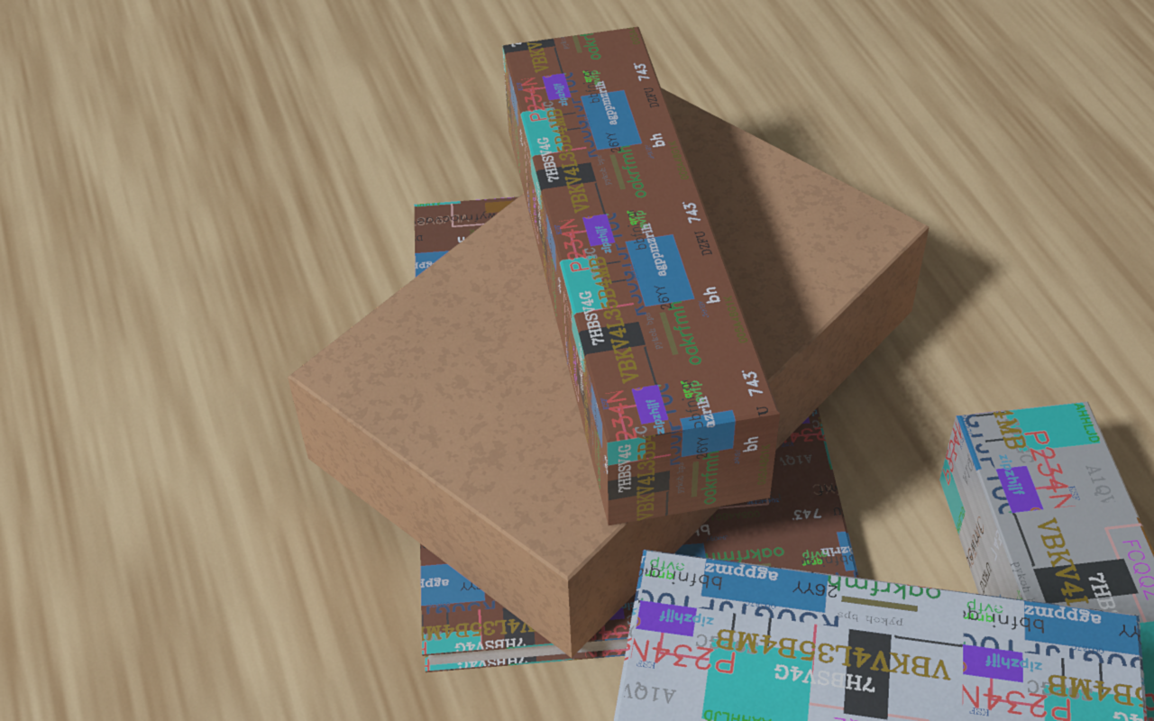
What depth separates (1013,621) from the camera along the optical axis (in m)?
0.301

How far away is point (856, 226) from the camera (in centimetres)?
52.6

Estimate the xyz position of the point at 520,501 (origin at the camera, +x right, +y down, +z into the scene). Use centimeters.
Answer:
(-1.7, 4.2, 45.3)

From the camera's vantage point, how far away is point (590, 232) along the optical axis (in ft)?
1.539

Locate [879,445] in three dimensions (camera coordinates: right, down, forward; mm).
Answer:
(105, 30, 534)

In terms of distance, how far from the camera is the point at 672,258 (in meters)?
0.461

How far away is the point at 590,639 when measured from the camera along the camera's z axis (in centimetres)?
47.3

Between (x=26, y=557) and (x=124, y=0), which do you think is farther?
(x=124, y=0)

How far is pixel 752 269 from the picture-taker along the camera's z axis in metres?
0.514

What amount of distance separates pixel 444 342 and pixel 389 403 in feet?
0.097

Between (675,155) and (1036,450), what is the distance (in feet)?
0.484

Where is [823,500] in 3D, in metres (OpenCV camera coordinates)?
(0.081, 0.046, 0.505)

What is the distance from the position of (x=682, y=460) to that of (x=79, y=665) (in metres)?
0.205

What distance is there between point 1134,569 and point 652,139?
0.199 meters

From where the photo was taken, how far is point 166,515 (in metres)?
0.521

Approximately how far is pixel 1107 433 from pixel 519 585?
21.9cm

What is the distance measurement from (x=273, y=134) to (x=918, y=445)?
0.986 ft

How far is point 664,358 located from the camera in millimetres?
435

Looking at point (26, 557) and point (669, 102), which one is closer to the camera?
point (26, 557)

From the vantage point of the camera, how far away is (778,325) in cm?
49.7

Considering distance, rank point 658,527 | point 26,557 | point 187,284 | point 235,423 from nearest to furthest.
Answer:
point 658,527, point 26,557, point 235,423, point 187,284

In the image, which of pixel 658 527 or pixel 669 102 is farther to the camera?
pixel 669 102

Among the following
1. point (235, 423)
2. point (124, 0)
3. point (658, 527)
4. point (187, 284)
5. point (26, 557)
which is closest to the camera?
point (658, 527)
